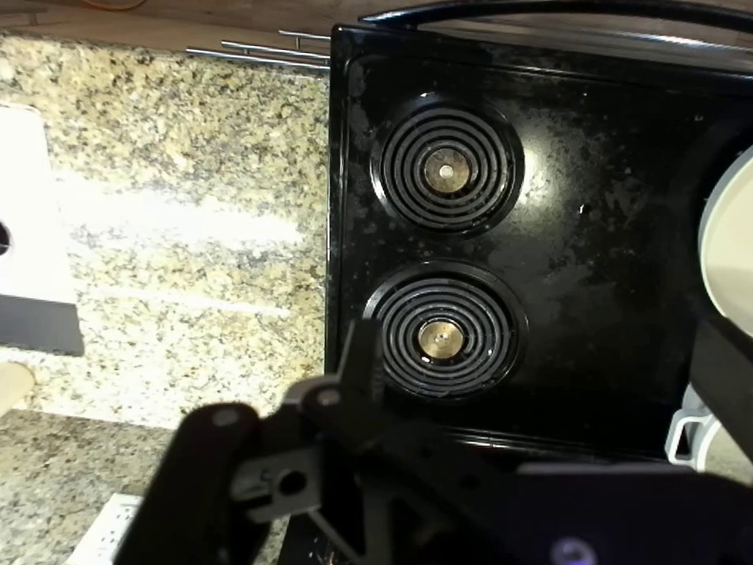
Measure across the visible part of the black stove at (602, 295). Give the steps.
Real span ≈ 56.6 cm
Endpoints: (581, 455), (636, 57)
Span in pixels = √((636 − 581)² + (455 − 57)²) = 402 px
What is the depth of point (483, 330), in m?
0.811
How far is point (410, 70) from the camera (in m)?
0.666
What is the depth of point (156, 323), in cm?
88.9
